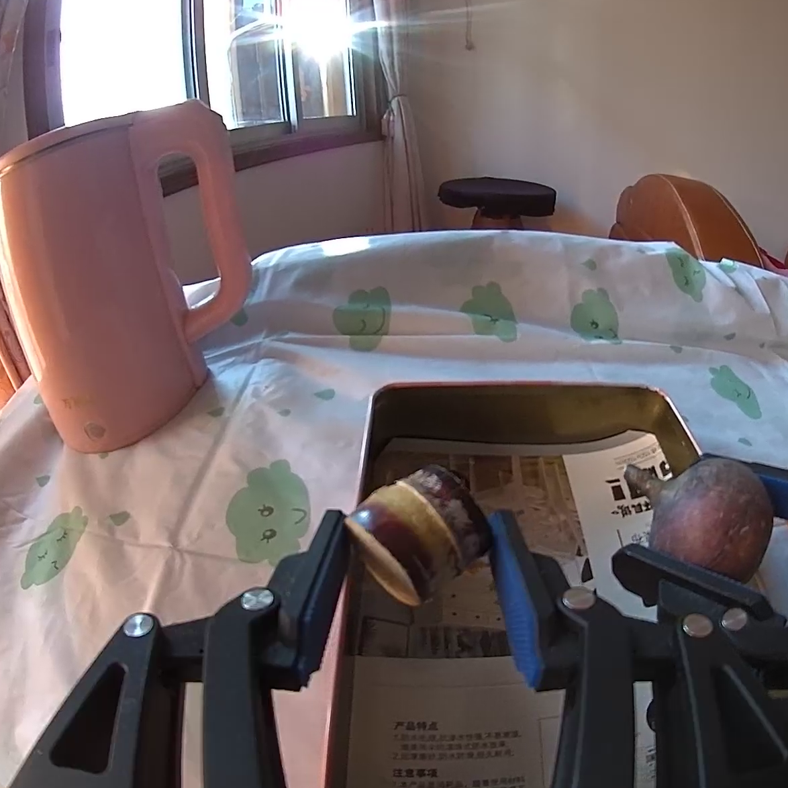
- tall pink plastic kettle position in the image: (107,275)
